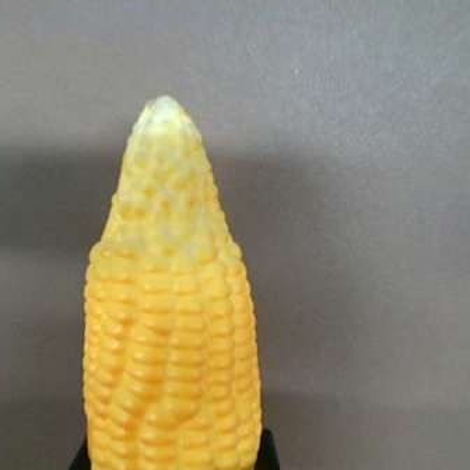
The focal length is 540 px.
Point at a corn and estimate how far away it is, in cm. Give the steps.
Pixel: (174, 414)
Edges: (84, 344), (255, 344)
Size in pixels = 255 − 84 = 171 px
Real size ≈ 4.0 cm
Distance from the camera = focal length × real size ÷ size in pixels = 540 × 4.0 ÷ 171 = 12.6 cm
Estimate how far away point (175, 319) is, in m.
0.12
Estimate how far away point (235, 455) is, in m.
0.13
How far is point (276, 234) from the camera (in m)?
0.17
